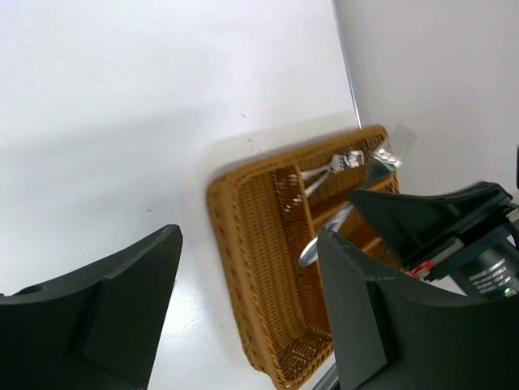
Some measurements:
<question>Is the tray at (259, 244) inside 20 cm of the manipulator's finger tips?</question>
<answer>no</answer>
